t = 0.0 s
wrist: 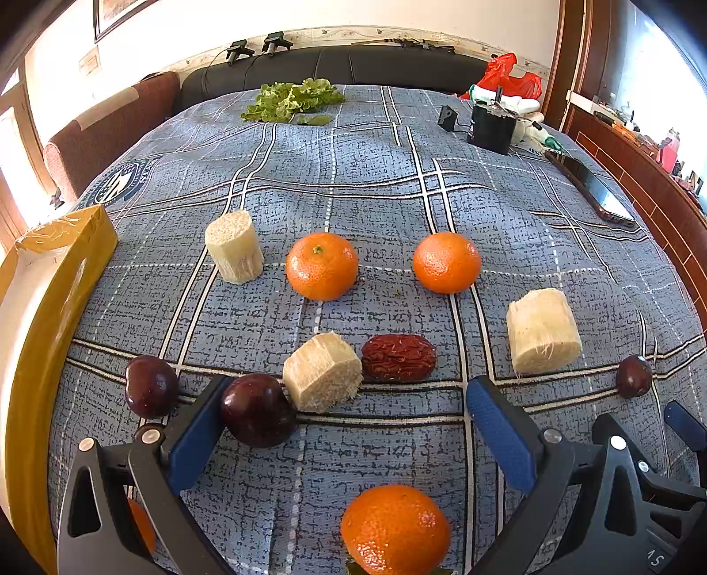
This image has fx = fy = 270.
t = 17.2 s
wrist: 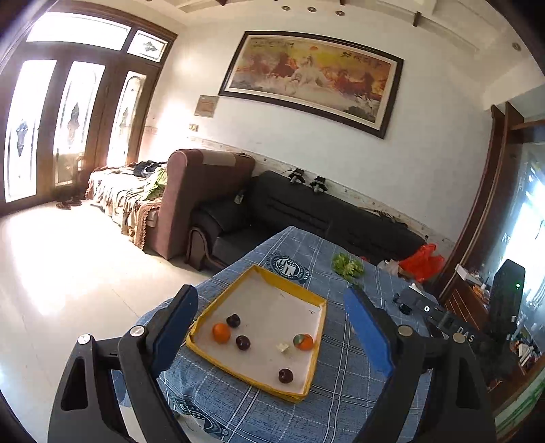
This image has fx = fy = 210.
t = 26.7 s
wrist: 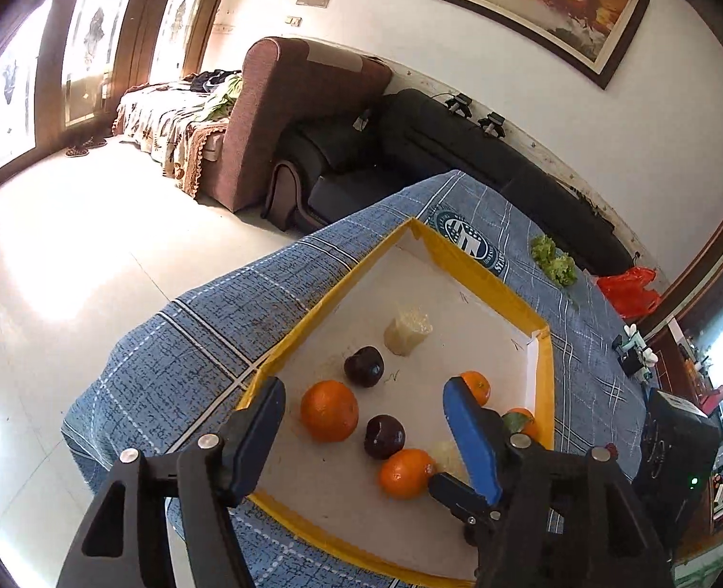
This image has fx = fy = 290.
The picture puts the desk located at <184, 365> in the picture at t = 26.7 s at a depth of 16.1 centimeters.
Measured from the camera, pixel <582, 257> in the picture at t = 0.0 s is 13.6 centimeters away.
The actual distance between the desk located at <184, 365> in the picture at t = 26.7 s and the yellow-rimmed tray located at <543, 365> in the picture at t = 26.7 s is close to 34.8 centimeters.
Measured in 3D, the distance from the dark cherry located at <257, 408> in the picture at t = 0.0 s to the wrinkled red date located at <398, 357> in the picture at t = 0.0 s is 5.7 centimeters.
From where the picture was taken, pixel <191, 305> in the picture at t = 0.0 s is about 13.7 centimeters away.
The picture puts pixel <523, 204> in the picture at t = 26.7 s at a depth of 135.6 centimeters.
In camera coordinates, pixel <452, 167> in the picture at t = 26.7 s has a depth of 141.8 centimeters.
